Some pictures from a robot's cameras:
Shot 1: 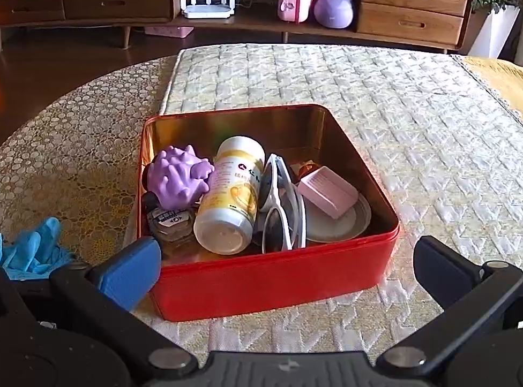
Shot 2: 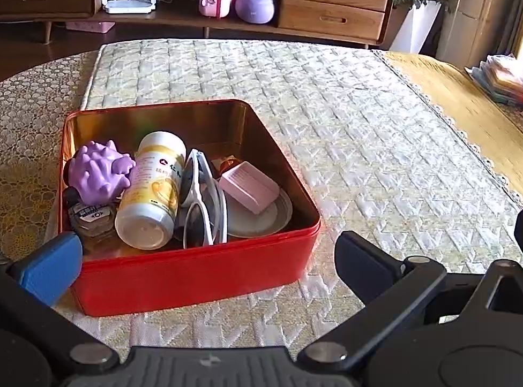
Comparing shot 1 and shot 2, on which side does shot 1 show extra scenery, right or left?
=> left
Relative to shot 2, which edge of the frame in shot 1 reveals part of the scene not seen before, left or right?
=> left
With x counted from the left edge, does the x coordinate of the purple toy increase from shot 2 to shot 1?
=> yes
